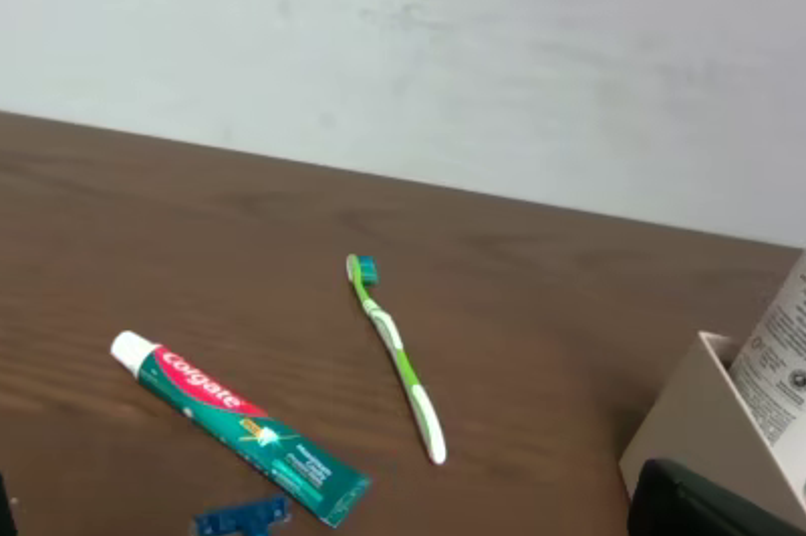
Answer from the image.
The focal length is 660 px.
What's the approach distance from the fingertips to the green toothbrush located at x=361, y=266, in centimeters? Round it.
34 cm ahead.

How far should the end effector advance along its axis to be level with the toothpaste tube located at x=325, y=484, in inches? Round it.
Around 6 in forward.

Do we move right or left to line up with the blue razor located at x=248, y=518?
My answer: left.

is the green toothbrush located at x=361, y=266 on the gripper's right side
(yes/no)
Yes.

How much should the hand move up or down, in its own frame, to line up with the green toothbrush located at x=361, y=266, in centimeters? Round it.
You'd move 13 cm down.

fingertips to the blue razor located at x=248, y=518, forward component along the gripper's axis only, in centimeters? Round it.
Around 13 cm forward.

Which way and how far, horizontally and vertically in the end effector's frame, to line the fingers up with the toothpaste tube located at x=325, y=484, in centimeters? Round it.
Go 1 cm right and 14 cm down.

